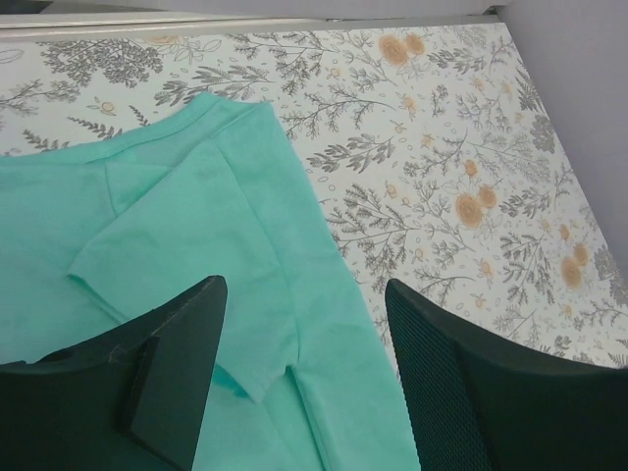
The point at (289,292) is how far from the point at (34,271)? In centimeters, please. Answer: ~17.5 cm
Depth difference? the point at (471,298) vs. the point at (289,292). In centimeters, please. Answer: ~8.7 cm
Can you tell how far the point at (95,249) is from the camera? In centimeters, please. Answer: ~25.6 cm
